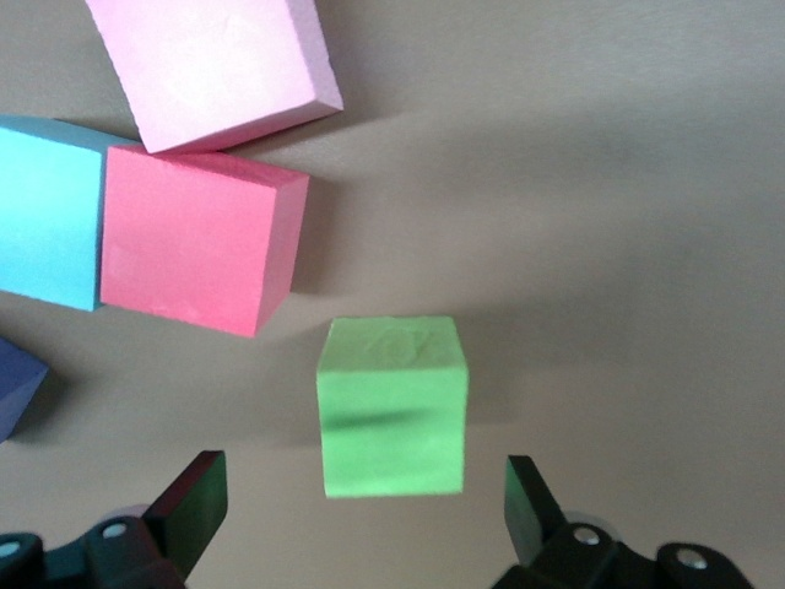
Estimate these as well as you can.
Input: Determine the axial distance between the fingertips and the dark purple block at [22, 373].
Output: 79 mm
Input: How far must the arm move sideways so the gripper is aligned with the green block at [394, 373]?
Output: right 9 mm
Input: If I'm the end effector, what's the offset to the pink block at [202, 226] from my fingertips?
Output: left 60 mm, up 88 mm, forward 16 mm
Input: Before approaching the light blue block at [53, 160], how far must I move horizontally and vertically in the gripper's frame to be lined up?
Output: left 110 mm, up 111 mm
